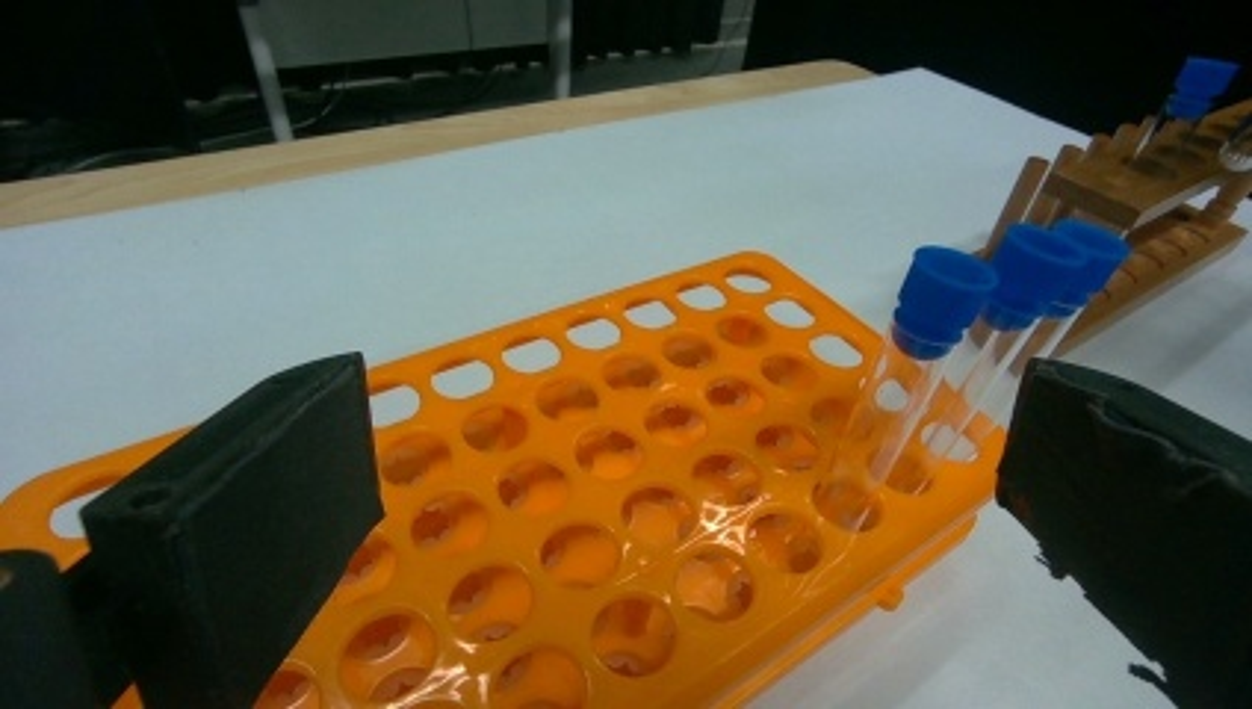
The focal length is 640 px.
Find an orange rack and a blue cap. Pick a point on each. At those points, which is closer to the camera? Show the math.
Orange rack: pixel (600, 565), depth ≈ 15.2 cm
Blue cap: pixel (949, 282), depth ≈ 12.3 cm
Compare the depths: 12.3 < 15.2
Answer: blue cap
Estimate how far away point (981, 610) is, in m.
0.200
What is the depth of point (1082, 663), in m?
0.190
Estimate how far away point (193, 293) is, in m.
0.279
